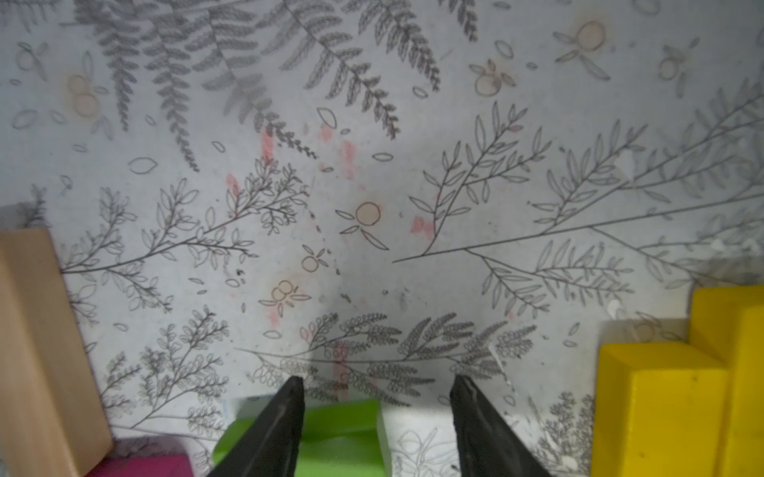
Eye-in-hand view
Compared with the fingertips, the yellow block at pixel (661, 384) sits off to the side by 8.9 cm to the right.
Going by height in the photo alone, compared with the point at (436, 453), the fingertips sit higher.
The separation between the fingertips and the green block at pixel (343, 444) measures 2.0 cm.
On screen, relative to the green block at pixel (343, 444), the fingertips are higher.
